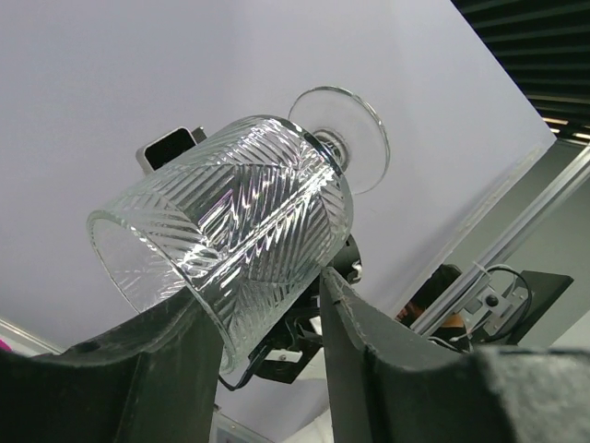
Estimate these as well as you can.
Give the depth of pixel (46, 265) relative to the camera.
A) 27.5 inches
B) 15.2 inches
A) 27.5 inches
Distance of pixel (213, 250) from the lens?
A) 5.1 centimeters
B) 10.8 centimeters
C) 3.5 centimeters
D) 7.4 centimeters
B) 10.8 centimeters
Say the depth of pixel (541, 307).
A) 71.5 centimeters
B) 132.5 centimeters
A) 71.5 centimeters
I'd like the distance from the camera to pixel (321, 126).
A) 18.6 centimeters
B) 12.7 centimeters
A) 18.6 centimeters
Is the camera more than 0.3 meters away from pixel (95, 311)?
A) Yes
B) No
A) Yes
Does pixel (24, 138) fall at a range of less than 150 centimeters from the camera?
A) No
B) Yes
B) Yes
